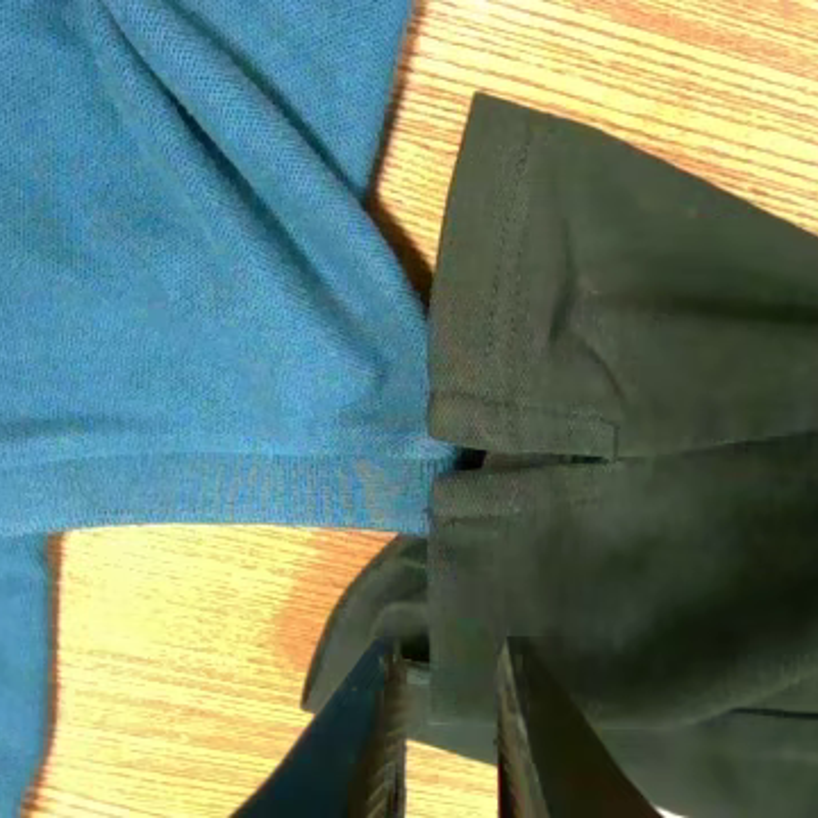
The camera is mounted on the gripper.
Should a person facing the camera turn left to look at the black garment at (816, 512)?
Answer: yes
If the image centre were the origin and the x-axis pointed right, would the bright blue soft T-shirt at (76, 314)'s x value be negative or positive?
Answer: negative
